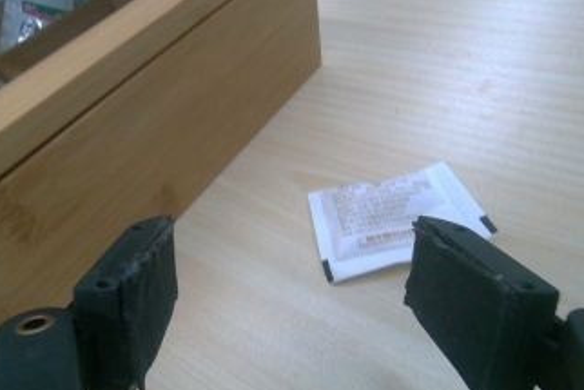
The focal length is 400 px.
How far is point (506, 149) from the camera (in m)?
0.191
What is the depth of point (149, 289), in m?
0.079
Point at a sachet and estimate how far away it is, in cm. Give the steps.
Pixel: (379, 218)
Edges: (316, 240), (471, 194)
Size in pixels = √((471 − 316)² + (240 − 194)²) = 162 px
True size ≈ 7.2 cm
Distance from the camera = focal length × true size ÷ size in pixels = 400 × 7.2 ÷ 162 = 17.8 cm
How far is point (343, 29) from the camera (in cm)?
28.4
